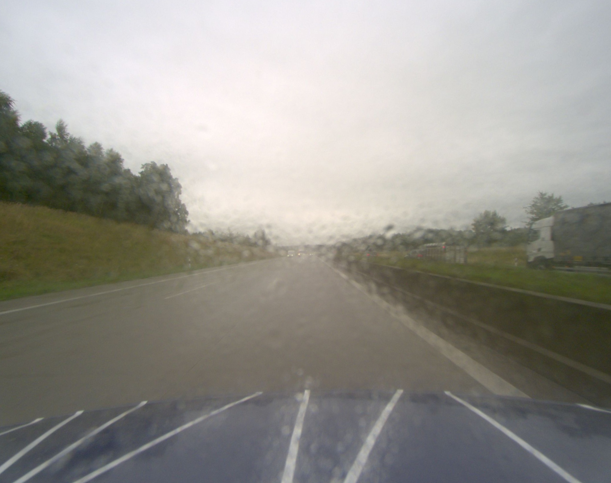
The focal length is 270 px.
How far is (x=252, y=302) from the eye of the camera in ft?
29.9

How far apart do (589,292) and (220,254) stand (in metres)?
50.6

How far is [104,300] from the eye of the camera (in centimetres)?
1071

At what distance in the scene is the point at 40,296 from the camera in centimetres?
1225

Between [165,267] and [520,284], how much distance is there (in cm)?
2957

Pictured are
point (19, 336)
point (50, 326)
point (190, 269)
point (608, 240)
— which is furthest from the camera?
point (190, 269)

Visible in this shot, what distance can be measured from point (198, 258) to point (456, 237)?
7155cm

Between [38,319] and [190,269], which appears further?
[190,269]

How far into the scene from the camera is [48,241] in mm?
21027

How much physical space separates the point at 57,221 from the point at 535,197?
218ft

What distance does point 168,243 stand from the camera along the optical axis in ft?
133

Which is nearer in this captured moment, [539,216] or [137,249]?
[137,249]

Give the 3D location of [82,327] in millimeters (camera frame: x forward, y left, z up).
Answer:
(6549, 5388, -2093)

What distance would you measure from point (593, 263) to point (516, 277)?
42.1 ft

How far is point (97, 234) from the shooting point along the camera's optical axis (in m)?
27.8

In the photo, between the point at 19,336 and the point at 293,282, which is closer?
the point at 19,336

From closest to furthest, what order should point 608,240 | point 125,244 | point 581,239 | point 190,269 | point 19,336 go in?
1. point 19,336
2. point 608,240
3. point 581,239
4. point 190,269
5. point 125,244

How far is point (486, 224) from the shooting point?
62969mm

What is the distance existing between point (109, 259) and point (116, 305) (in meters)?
16.9

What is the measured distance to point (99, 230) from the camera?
2870 centimetres

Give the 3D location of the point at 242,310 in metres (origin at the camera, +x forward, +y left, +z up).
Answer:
(7.86, 1.84, -2.03)

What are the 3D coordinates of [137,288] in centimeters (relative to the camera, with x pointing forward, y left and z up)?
(1440, 886, -249)

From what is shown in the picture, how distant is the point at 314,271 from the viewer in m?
21.0
